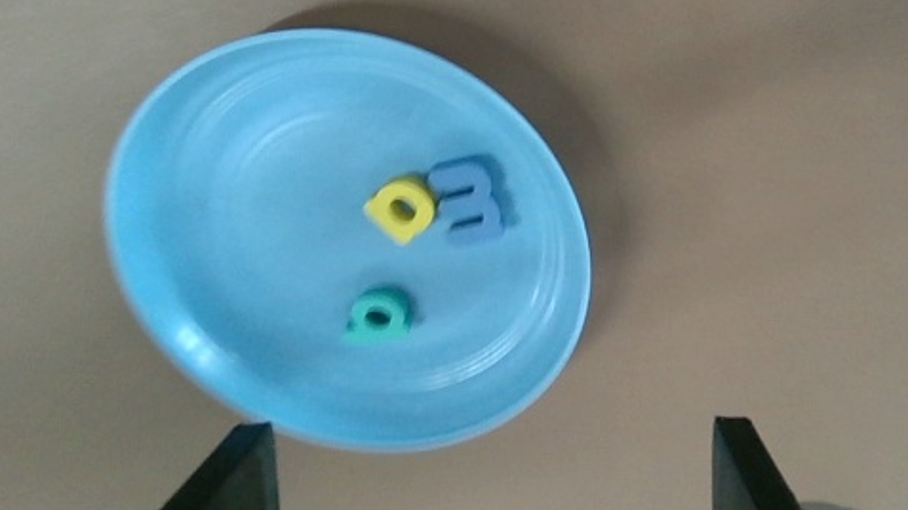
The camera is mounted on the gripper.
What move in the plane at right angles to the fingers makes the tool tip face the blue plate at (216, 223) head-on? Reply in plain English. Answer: 0.132 m to the left and 0.019 m up, then it's aligned.
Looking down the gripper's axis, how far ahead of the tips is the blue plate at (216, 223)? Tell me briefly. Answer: Around 0.155 m to go.
